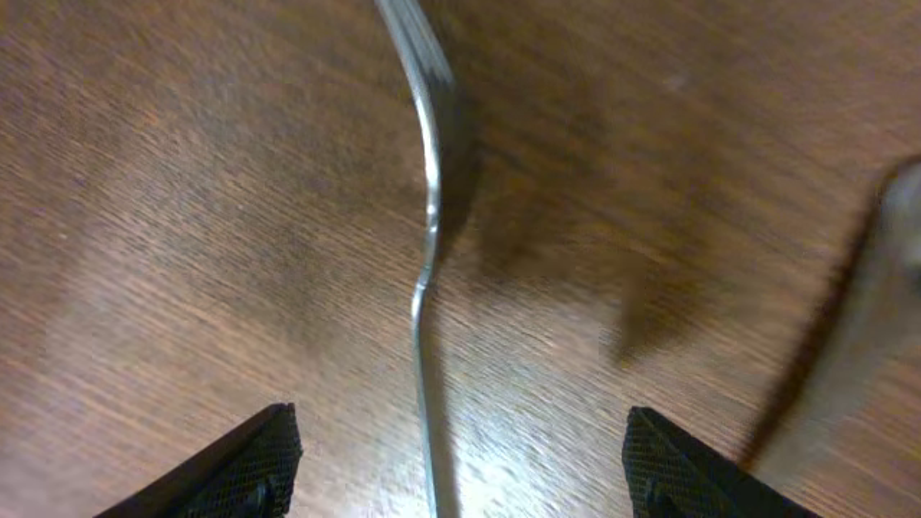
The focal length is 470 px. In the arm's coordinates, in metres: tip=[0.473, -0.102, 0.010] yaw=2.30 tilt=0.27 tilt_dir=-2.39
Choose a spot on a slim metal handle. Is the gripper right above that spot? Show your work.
Slim metal handle: pixel (419, 328)
Where the gripper would land: (456, 389)
Offset right in the image ≈ -0.009 m
Offset up in the image ≈ 0.016 m
Image right, in the arm's axes = (cos(yaw), sin(yaw)) = (cos(2.30), sin(2.30)) = (-0.666, 0.746)
Image up, in the arm's axes = (-sin(yaw), cos(yaw)) = (-0.746, -0.666)
Move = offset right × image right + offset up × image up = -0.009 × (-0.666, 0.746) + 0.016 × (-0.746, -0.666) = (-0.006, -0.017) m
New position = tip + move = (0.473, -0.102) + (-0.006, -0.017) = (0.467, -0.119) m
Distance to move = √((-0.006)² + (-0.017)²) = 0.018 m
Lined up (within 0.02 m)? 0.018 < 0.02, so yes
